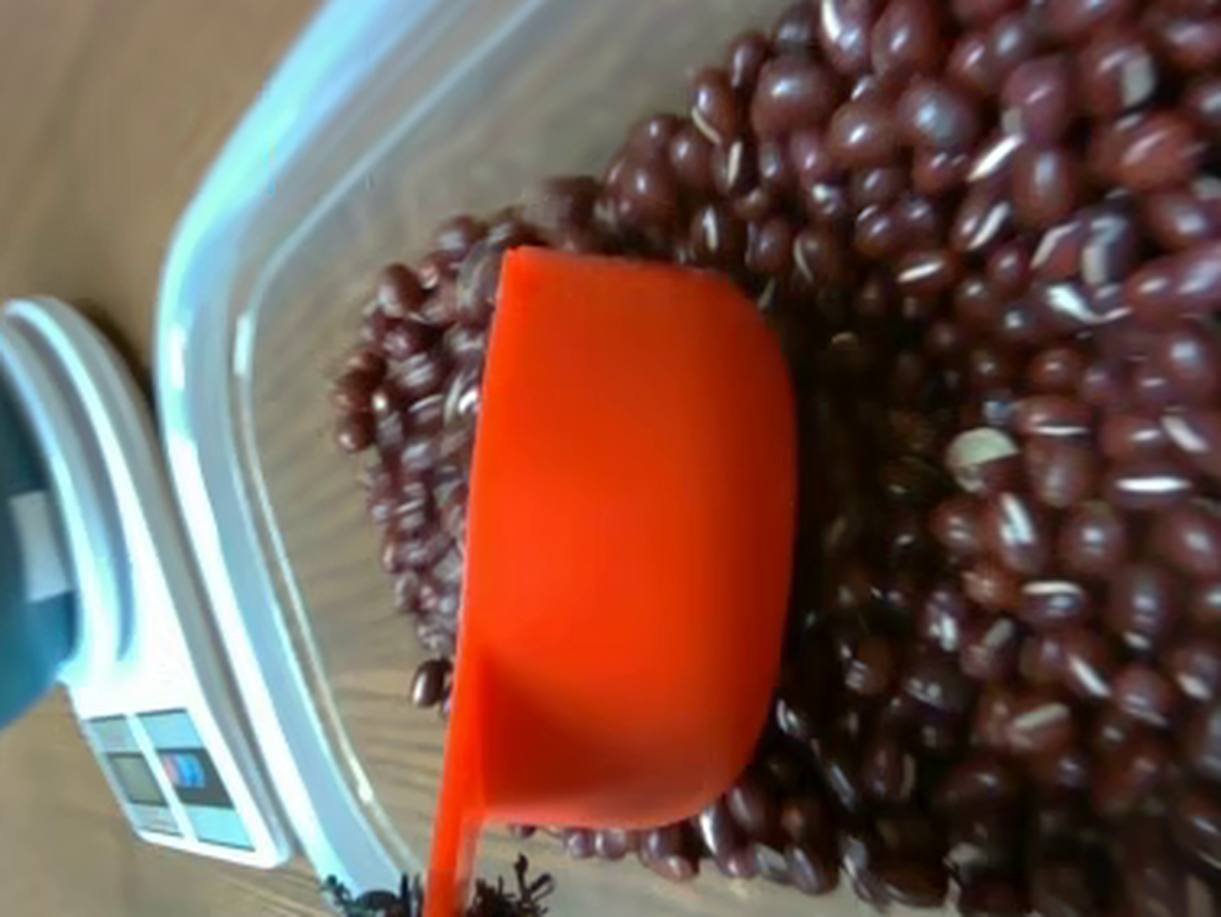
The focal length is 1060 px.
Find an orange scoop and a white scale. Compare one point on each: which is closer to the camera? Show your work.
Orange scoop: pixel (633, 471), depth: about 9.5 cm
White scale: pixel (140, 672), depth: about 37.7 cm
Comparison: 9.5 < 37.7
Closer to the camera: orange scoop
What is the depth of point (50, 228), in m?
0.399
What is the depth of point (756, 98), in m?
0.110
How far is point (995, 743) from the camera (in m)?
0.102
